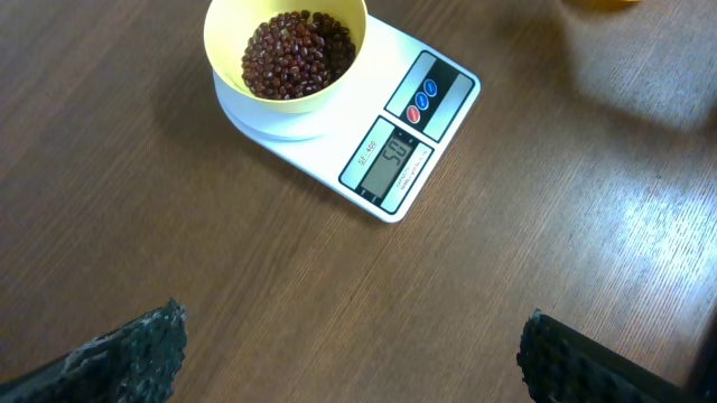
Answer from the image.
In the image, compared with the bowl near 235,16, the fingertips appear lower.
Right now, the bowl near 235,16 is 11 inches from the gripper tips.
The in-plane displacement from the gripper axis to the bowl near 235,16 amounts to 4 inches to the left and 3 inches up.
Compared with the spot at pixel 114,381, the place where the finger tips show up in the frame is higher.
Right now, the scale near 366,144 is 9 inches from the gripper tips.
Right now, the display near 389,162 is 9 inches from the gripper tips.
